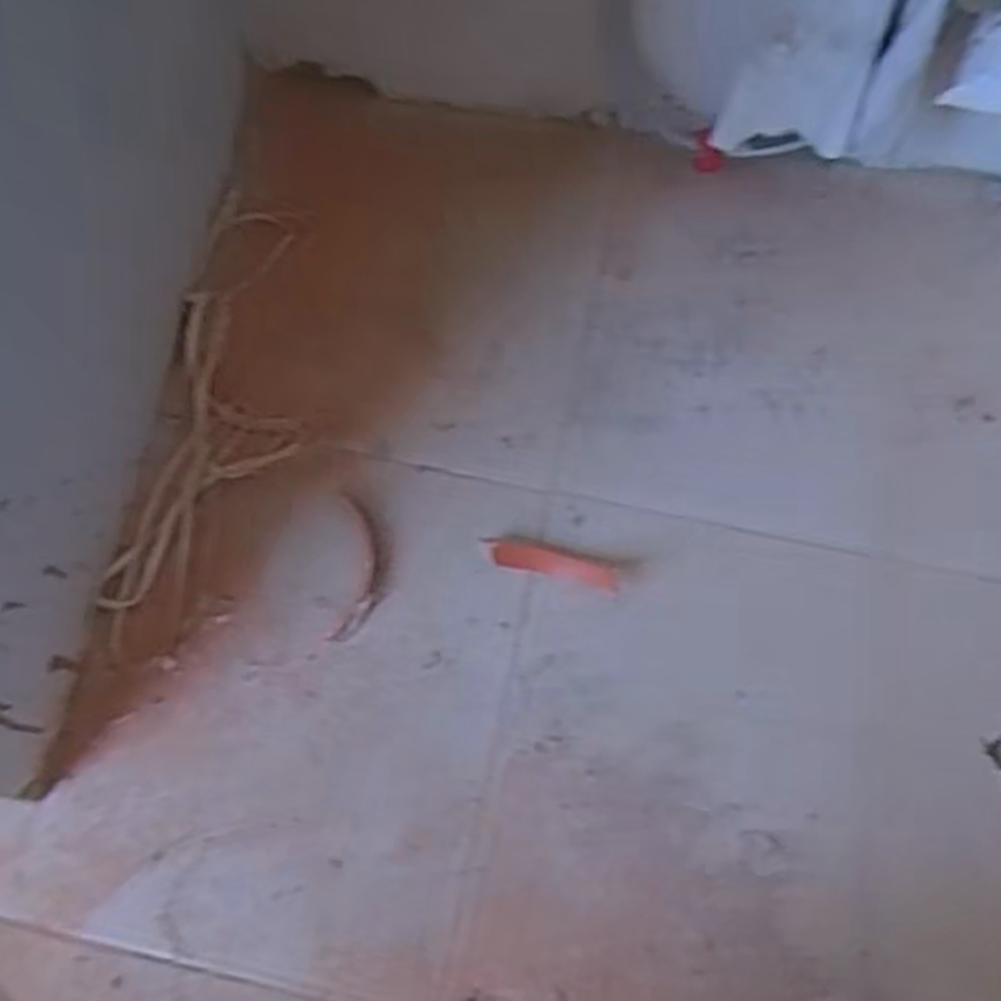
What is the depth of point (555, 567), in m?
0.605
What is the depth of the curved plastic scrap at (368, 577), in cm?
60.2
